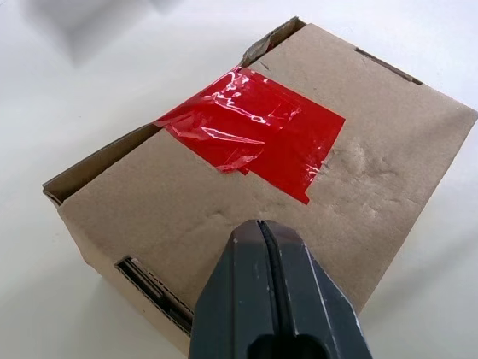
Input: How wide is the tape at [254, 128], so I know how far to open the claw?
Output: ~0.056 m.
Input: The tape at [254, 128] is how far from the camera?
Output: ~0.125 m.
